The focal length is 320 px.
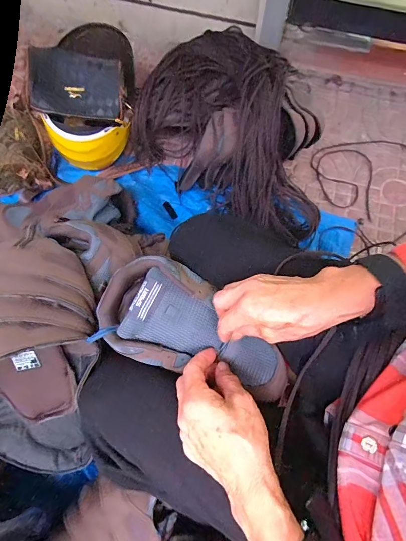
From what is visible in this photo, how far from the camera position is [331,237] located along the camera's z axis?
0.838 m

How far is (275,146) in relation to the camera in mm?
746

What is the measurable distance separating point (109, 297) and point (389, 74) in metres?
1.176

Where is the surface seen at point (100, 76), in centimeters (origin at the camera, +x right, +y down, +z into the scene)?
(-24.7, -46.7, 76.8)

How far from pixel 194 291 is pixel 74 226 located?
19.0cm

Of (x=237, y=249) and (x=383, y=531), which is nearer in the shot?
(x=383, y=531)

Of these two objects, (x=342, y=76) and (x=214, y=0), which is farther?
(x=342, y=76)

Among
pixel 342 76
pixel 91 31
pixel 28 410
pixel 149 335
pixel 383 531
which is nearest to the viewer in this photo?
pixel 383 531

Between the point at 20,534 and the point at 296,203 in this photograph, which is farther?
the point at 296,203

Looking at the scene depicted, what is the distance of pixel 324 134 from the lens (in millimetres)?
951

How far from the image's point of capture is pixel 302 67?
1015 mm

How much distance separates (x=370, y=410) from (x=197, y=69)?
2.717ft

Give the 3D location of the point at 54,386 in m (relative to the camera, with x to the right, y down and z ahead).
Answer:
(-0.185, 0.145, 0.398)

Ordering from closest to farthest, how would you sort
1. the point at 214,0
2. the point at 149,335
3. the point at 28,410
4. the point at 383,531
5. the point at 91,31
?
the point at 383,531, the point at 149,335, the point at 28,410, the point at 91,31, the point at 214,0

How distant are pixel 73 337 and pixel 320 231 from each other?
69.3 centimetres

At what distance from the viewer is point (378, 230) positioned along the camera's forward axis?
0.858 metres

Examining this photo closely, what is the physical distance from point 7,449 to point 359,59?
4.483ft

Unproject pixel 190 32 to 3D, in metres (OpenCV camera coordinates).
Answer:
(-0.040, -0.774, 1.036)

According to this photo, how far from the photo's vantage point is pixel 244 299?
28.3 cm

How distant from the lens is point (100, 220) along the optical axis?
72.6 cm

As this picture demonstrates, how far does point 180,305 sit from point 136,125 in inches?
25.83

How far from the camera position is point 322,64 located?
3.374ft

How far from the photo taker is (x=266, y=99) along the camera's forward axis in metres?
0.727
